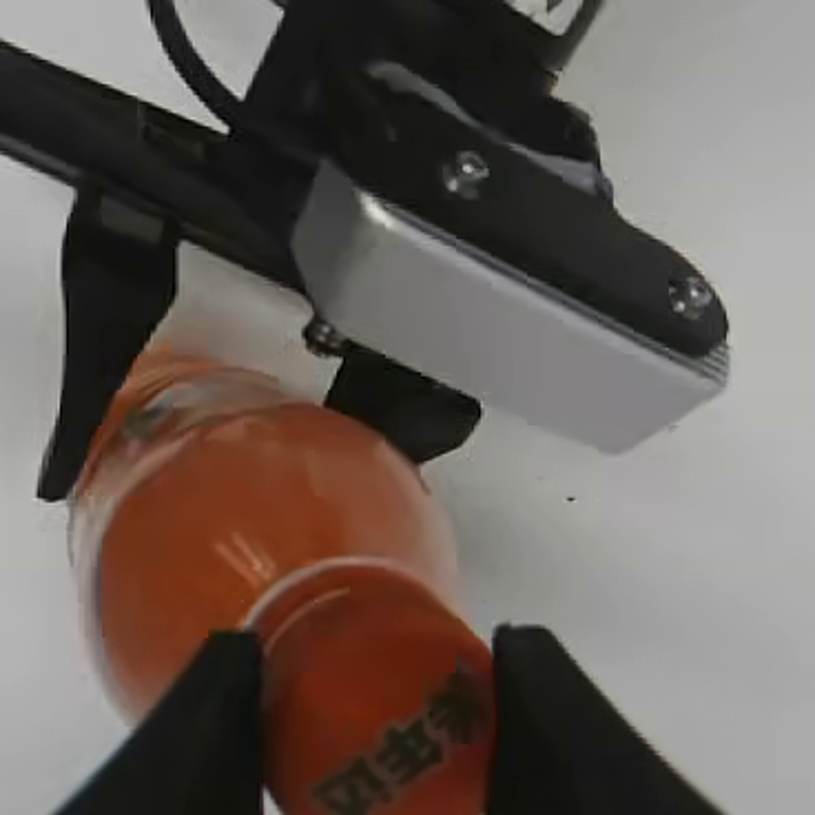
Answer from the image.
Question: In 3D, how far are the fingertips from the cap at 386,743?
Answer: 0.9 cm.

